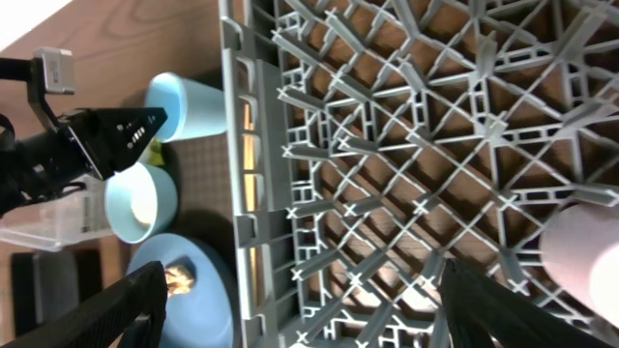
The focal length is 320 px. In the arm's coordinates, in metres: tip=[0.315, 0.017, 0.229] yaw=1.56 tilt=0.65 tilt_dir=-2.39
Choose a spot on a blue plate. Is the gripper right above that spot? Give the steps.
Blue plate: pixel (200, 310)
Spot straight below the gripper: (420, 215)
Error right in the picture ~ -0.299 m
Error up in the picture ~ -0.154 m
Picture right, in the arm's axes = (cos(yaw), sin(yaw)) = (cos(1.56), sin(1.56)) = (0.011, 1.000)
Picture up, in the arm's axes = (-sin(yaw), cos(yaw)) = (-1.000, 0.011)
Move = error right * picture right + error up * picture up = -0.299 * (0.011, 1.000) + (-0.154) * (-1.000, 0.011) = (0.151, -0.301) m
Target = tip + move = (0.315, 0.017) + (0.151, -0.301) = (0.466, -0.284) m
Length of the move = sqrt(0.151**2 + (-0.301)**2) = 0.337 m
Lined up (within 0.02 m)? 0.337 >= 0.02, so no
